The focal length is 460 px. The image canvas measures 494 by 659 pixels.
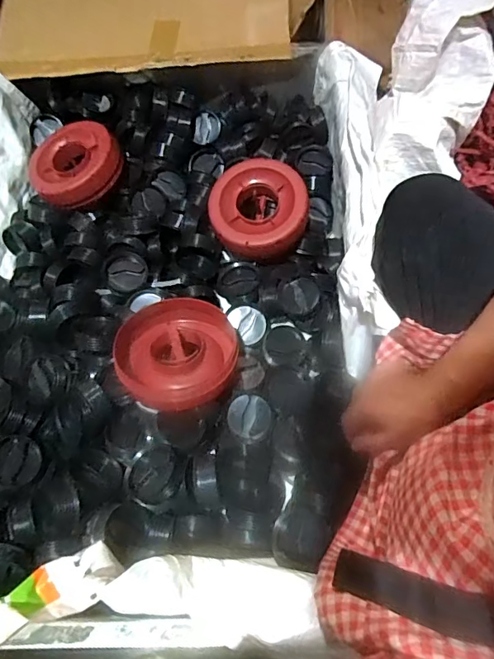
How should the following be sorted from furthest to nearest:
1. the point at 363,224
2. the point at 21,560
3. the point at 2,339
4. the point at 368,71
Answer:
the point at 368,71, the point at 2,339, the point at 363,224, the point at 21,560

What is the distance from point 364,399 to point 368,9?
2.161 ft

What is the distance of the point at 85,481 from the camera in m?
0.56

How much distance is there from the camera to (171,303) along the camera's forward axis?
2.165 ft

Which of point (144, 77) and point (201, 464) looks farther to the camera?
point (144, 77)

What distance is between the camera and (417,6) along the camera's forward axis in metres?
0.61

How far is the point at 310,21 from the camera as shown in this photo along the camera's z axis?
0.84 m

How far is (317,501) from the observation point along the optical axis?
58.3 centimetres

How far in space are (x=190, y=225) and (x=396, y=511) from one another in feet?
1.77

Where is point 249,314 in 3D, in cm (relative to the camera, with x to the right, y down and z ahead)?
(0.4, -2.3, 70.2)

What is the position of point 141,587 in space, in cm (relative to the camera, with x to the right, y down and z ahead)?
(-9.3, 22.7, 40.4)

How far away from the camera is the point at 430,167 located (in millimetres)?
610

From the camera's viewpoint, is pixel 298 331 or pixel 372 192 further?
pixel 298 331

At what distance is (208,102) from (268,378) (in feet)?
1.84

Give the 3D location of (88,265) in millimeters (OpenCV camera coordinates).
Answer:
(-251, -101, 728)

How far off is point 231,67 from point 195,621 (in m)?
0.86

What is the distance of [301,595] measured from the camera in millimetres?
432

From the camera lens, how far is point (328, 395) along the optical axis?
2.162ft

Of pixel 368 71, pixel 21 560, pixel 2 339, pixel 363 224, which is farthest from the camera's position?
pixel 368 71

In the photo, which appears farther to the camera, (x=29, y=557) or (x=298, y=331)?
(x=298, y=331)

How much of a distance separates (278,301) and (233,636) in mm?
440

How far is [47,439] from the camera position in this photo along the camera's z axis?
0.63 metres

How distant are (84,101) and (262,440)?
0.71 metres
